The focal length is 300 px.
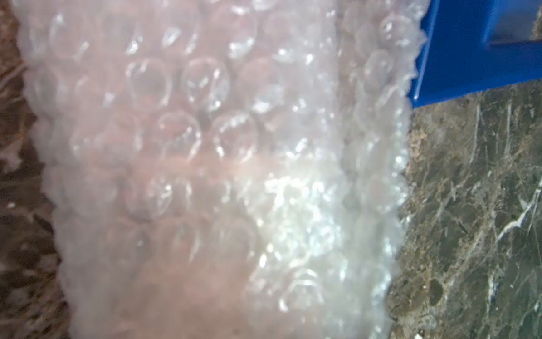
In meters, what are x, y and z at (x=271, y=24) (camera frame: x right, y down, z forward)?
(0.000, -0.028, 0.062)

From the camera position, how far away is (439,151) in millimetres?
214

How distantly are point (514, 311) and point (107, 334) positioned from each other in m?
0.333

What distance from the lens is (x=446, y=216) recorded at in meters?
0.221

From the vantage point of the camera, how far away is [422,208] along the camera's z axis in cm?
20.3

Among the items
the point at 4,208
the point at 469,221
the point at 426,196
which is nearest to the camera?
the point at 4,208

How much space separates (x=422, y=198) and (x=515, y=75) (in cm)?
8.4

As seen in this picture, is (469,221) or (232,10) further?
(469,221)

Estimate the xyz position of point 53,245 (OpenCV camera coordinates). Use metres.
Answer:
(-0.067, 0.022, 0.086)

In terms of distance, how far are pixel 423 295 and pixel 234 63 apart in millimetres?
200

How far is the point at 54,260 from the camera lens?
8.7cm

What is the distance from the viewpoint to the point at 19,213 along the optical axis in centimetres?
8.1

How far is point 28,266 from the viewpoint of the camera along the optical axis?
8.3 centimetres

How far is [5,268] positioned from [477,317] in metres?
0.292

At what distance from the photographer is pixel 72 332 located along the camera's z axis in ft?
0.255

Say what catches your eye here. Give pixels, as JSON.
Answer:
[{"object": "clear bubble-wrap roll", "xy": [205, 126]}]

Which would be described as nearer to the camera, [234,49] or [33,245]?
[234,49]

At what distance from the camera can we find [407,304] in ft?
0.642
